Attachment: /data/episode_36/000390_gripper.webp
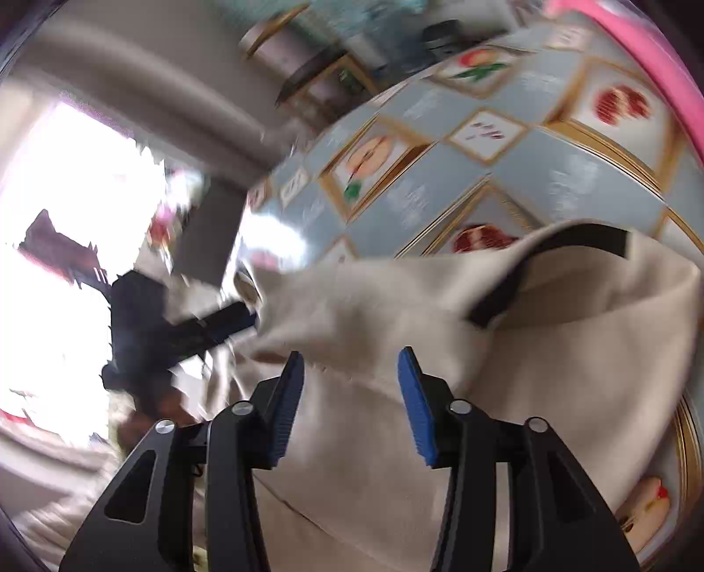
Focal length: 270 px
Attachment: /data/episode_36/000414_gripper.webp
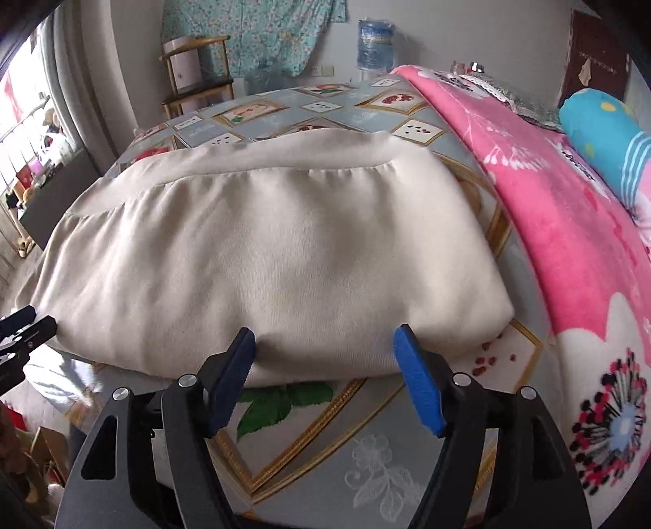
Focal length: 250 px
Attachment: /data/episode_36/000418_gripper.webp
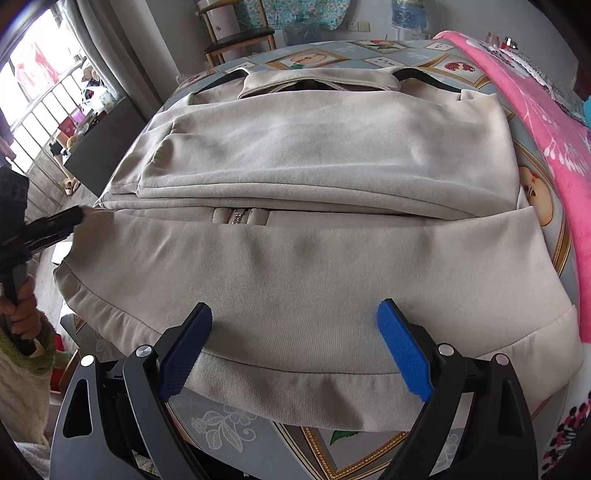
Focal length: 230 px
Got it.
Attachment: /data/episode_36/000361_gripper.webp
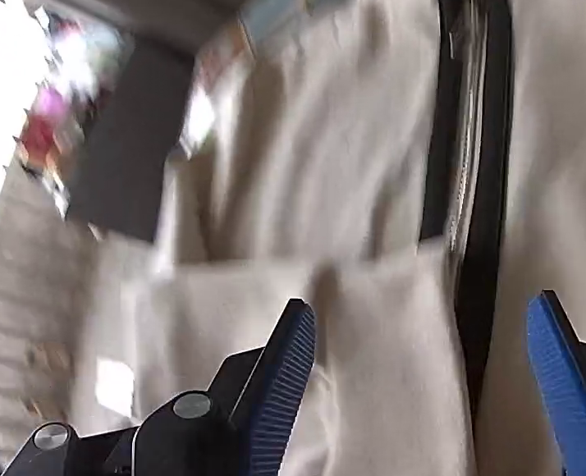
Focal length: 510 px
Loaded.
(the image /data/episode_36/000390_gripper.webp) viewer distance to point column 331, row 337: 196 mm
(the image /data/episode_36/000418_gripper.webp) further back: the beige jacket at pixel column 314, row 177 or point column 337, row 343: the beige jacket at pixel column 314, row 177
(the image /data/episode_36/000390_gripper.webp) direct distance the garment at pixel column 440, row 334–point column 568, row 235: 101 mm
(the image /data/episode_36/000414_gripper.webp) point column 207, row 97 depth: 1415 mm
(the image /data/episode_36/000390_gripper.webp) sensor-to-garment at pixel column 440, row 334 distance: 150 mm
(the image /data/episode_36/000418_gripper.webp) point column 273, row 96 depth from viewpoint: 217 mm
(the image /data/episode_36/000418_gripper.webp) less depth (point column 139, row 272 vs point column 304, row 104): point column 139, row 272
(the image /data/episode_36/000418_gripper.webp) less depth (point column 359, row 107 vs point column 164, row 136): point column 359, row 107
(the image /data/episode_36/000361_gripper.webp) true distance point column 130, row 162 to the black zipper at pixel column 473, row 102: 1406 mm
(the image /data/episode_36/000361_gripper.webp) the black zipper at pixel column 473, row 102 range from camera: 201 mm
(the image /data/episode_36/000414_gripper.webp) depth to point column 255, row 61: 1297 mm
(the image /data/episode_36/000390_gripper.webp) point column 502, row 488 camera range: 99 mm
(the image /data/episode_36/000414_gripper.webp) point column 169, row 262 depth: 146 mm
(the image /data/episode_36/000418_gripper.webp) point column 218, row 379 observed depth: 97 mm
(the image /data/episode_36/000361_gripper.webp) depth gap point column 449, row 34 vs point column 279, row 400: 127 mm
